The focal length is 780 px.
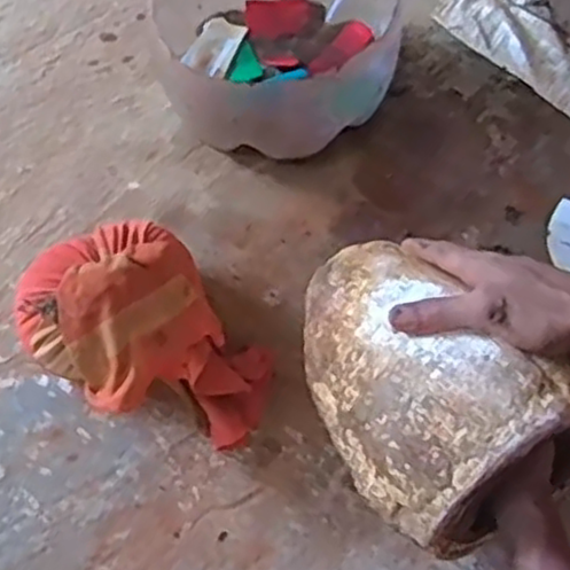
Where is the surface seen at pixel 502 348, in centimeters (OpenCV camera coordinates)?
(13.9, 4.1, 50.5)

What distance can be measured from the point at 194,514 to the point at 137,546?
53 millimetres

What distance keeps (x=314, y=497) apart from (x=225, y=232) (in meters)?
0.27

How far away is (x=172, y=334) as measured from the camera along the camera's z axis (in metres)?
0.60

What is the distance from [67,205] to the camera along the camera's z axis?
0.78 metres

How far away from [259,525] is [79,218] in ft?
1.14

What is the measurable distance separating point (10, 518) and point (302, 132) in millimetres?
428

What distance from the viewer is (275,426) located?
661 mm

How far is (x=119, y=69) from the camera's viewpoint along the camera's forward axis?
862mm

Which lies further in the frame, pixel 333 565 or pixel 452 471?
pixel 333 565

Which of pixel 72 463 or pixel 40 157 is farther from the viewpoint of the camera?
pixel 40 157

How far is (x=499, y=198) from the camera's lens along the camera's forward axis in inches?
30.58

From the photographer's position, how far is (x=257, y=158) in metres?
0.79

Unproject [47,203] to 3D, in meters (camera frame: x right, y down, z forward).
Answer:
(-0.237, -0.081, 0.780)

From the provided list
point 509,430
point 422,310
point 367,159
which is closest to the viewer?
point 509,430

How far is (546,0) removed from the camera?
0.87 m

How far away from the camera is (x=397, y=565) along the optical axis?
0.61 meters

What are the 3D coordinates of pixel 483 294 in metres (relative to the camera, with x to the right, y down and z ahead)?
(0.126, 0.006, 0.505)

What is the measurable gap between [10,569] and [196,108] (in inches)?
17.06

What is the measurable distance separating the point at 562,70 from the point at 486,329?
44.7cm

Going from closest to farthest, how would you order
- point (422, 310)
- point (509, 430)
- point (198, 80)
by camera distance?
point (509, 430) → point (422, 310) → point (198, 80)

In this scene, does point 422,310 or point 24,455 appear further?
point 24,455

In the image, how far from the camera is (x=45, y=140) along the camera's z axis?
0.82m
